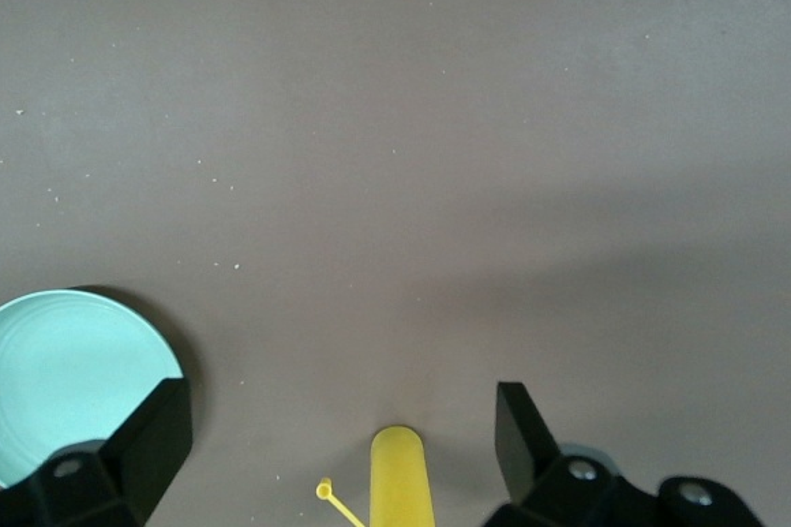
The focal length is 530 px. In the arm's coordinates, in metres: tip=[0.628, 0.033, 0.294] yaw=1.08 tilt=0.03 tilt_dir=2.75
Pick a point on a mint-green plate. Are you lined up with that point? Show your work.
Mint-green plate: at (57, 366)
Spot straight below the gripper: (369, 241)
Error right in the image ≈ -0.279 m
Error up in the image ≈ -0.108 m
Image right, in the arm's axes = (cos(yaw), sin(yaw)) = (cos(1.08), sin(1.08)) = (0.471, 0.882)
Image up, in the arm's axes = (-sin(yaw), cos(yaw)) = (-0.882, 0.471)
Move = error right × image right + error up × image up = -0.279 × (0.471, 0.882) + (-0.108) × (-0.882, 0.471) = (-0.036, -0.297) m
New position = tip + move = (0.628, 0.033) + (-0.036, -0.297) = (0.592, -0.264) m
Distance to move = √((-0.036)² + (-0.297)²) = 0.299 m
Lined up (within 0.02 m)? 0.299 ≥ 0.02, so no
